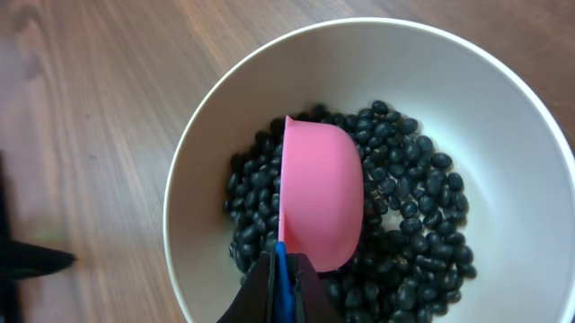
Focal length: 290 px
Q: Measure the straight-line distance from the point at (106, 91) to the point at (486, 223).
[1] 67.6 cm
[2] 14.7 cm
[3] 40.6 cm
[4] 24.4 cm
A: 3
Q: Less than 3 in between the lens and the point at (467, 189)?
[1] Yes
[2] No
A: 2
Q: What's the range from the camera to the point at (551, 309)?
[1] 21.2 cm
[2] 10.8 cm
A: 2
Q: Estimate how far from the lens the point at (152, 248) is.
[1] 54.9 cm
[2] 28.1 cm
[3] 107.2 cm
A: 2
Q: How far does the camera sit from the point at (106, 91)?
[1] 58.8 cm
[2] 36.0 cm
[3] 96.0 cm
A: 2
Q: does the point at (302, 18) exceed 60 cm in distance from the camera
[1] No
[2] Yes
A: 1
